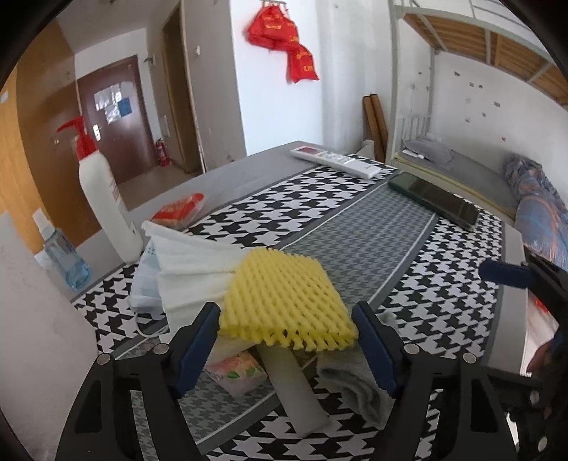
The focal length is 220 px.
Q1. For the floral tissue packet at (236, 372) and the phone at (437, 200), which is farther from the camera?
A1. the phone

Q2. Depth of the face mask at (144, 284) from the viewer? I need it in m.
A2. 0.115 m

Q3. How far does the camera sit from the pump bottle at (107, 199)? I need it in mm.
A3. 179 mm

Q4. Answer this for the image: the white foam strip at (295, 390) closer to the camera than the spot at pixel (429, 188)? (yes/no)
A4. yes

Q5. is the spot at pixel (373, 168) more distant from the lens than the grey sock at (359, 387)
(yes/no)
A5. yes

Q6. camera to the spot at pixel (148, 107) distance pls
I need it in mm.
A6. 2385 mm

